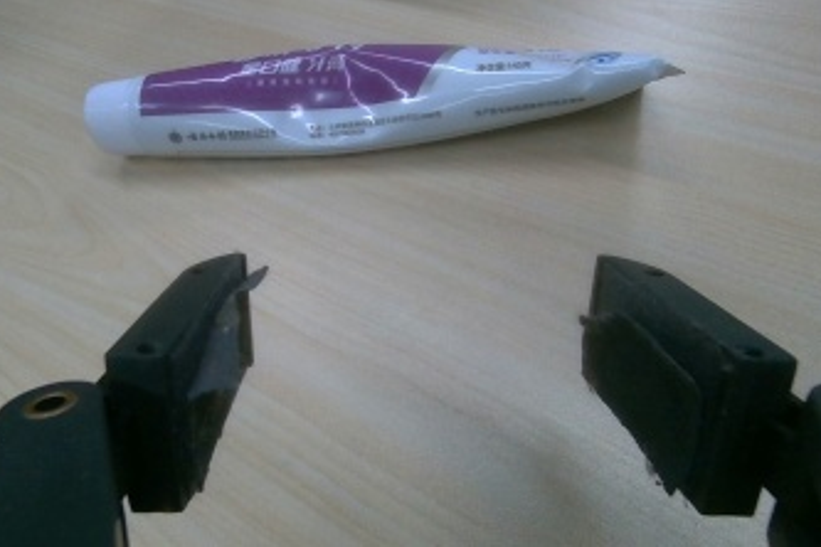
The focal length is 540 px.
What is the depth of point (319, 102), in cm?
18.4
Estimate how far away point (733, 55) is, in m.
0.195
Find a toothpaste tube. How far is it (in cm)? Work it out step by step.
Location: (331, 99)
Edge pixels: (86, 128), (664, 63)
Apparent size = sqrt((664 - 86)^2 + (128 - 63)^2) = 582 px
Actual size: about 19.5 cm
Depth = focal length * actual size / apparent size = 540 * 19.5 / 582 = 18.1 cm
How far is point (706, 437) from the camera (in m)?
0.068
